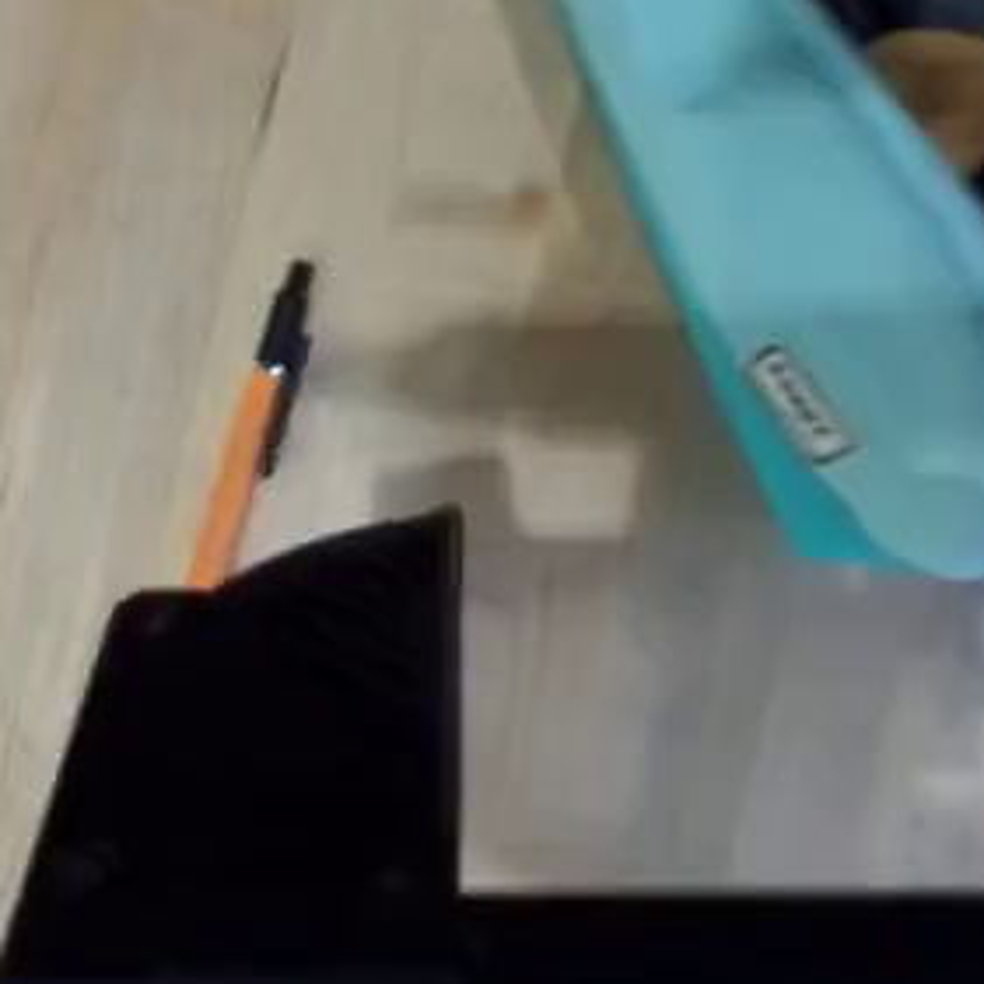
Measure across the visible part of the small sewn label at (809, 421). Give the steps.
True size ~ 3.2 cm
Endpoints: (761, 355), (836, 457)
Size in pixels = sqrt((836 - 761)**2 + (457 - 355)**2) = 127 px
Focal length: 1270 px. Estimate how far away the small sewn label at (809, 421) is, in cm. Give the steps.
Distance = focal length * true size / size in pixels = 1270 * 3.2 / 127 = 32.0 cm
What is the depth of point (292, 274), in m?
0.376
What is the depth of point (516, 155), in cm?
37.6
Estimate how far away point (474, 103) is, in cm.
37.9
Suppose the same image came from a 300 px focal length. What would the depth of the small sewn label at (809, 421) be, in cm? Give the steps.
Distance = focal length * true size / size in pixels = 300 * 3.2 / 127 = 7.6 cm
